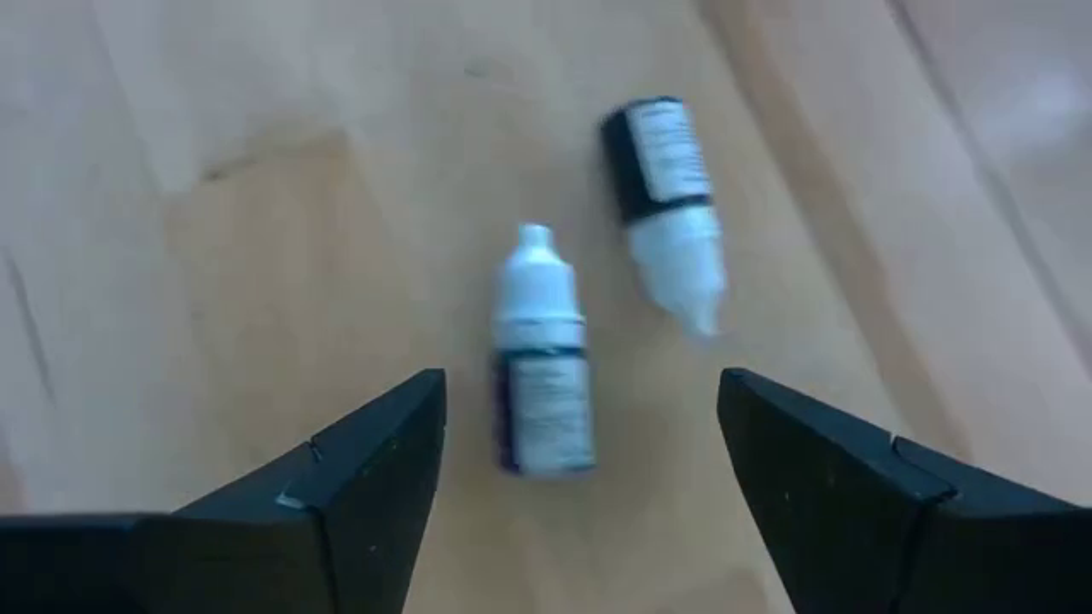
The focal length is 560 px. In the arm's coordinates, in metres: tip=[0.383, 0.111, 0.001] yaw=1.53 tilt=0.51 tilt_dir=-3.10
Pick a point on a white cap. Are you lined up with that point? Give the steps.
White cap: at (536, 295)
Where the gripper would land: (597, 397)
Gap right in the picture ≈ -0.012 m
Gap up in the picture ≈ 0.020 m
Picture right, in the arm's axes = (cos(yaw), sin(yaw)) = (cos(1.53), sin(1.53)) = (0.041, 0.999)
Picture up, in the arm's axes = (-sin(yaw), cos(yaw)) = (-0.999, 0.041)
Move = gap right × picture right + gap up × picture up = -0.012 × (0.041, 0.999) + 0.020 × (-0.999, 0.041) = (-0.020, -0.011) m
Goal = tip + move = (0.383, 0.111) + (-0.020, -0.011) = (0.363, 0.100) m
Length of the move = √((-0.020)² + (-0.011)²) = 0.023 m
Lined up (within 0.02 m)? 0.023 ≥ 0.02, so no
